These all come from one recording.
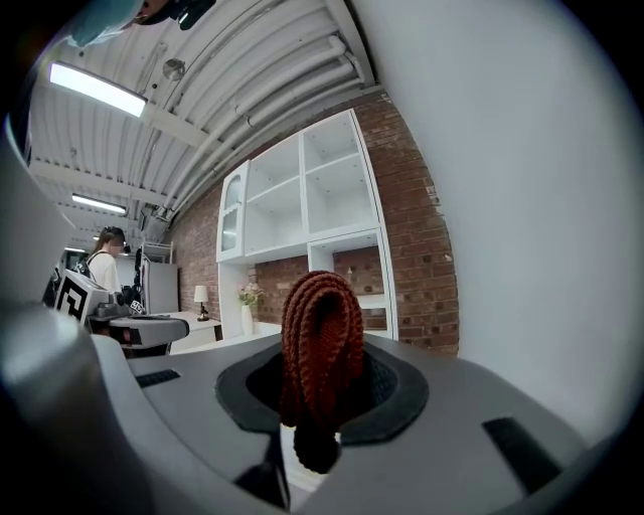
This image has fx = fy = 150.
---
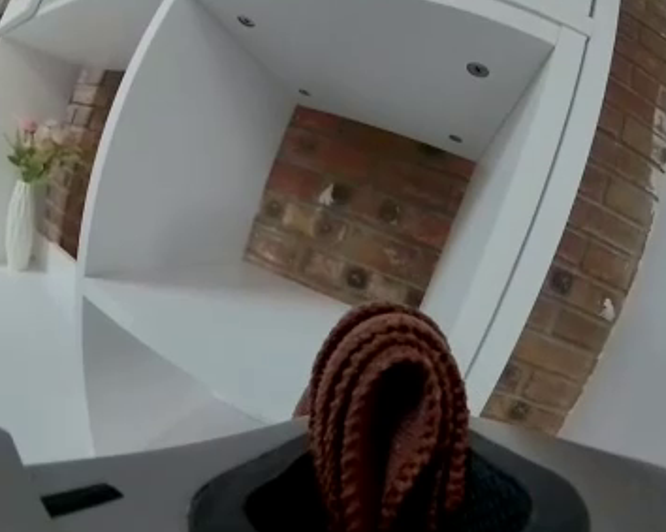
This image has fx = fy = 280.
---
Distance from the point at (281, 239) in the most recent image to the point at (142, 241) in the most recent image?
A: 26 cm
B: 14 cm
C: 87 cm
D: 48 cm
A
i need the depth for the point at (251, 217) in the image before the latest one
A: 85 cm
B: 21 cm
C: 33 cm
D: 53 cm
A
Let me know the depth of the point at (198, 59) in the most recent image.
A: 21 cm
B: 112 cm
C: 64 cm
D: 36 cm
A
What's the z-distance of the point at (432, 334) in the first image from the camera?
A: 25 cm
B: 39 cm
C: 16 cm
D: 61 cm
D
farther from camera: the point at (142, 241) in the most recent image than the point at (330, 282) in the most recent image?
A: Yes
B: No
B
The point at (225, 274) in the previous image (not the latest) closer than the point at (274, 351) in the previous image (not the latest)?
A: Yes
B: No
B
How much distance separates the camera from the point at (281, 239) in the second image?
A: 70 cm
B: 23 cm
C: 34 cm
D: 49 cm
D
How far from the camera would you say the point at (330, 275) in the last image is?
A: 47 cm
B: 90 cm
A
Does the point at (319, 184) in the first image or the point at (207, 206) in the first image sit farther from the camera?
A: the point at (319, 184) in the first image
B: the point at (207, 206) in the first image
B
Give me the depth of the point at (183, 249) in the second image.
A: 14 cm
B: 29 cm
B
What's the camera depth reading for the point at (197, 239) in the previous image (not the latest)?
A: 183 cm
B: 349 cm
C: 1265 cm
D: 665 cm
A
